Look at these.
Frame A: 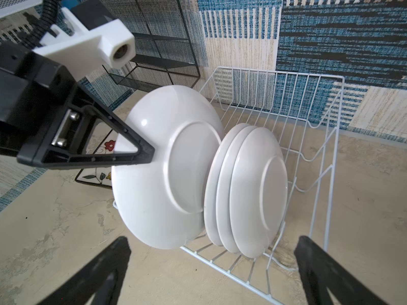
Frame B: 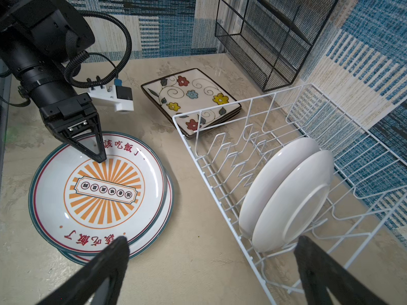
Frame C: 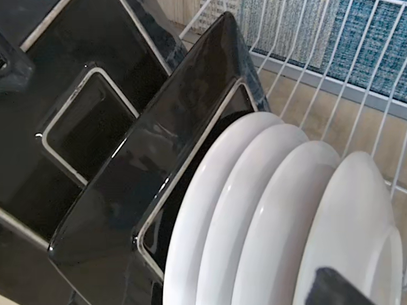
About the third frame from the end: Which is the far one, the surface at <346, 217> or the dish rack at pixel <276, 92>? dish rack at pixel <276, 92>
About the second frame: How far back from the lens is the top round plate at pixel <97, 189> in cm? 34.2
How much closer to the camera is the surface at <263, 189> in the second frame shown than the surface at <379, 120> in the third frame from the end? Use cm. 16.3
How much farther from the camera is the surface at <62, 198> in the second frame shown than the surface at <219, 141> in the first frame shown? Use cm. 6.5
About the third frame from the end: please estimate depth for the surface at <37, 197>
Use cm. 54.2
